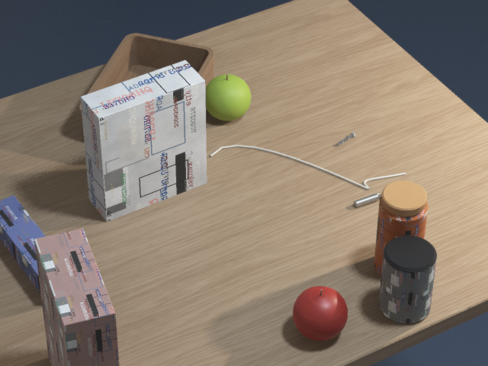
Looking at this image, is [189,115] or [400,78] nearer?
[189,115]

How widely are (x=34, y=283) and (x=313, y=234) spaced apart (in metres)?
0.425

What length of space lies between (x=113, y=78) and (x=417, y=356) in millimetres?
1064

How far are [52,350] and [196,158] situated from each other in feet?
1.457

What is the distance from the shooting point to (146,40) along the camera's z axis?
2.519 metres

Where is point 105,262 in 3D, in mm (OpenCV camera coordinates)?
(-205, 118, 2193)

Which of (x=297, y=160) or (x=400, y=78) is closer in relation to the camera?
(x=297, y=160)

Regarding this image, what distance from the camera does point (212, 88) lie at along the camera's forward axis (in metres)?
2.410

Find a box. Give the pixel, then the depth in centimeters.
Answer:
(75,303), 181.6 centimeters

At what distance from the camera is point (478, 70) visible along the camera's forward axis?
3.951 meters

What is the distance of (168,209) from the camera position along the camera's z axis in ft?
7.489

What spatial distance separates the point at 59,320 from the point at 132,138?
0.441m

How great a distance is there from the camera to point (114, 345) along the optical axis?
6.034ft

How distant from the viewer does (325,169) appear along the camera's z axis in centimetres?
235.0

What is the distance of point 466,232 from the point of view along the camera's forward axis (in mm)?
2245

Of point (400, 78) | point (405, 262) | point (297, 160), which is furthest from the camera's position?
point (400, 78)

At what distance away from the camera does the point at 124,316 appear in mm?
2110

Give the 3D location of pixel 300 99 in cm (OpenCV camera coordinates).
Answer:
(9.6, -14.0, 249.2)
